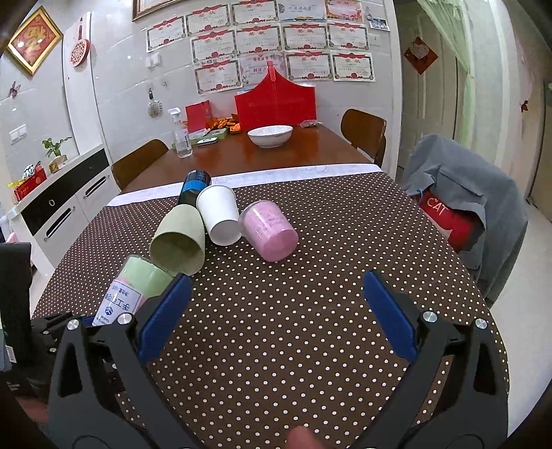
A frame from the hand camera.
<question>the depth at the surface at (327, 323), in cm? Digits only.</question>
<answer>20.3</answer>
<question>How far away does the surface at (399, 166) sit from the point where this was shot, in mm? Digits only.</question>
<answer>2175</answer>
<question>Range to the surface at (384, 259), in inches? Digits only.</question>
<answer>10.4</answer>
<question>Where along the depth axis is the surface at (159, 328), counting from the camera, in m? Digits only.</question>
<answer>0.071</answer>
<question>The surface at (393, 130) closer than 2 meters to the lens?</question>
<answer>yes</answer>
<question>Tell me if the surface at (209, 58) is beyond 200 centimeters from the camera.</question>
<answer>no</answer>
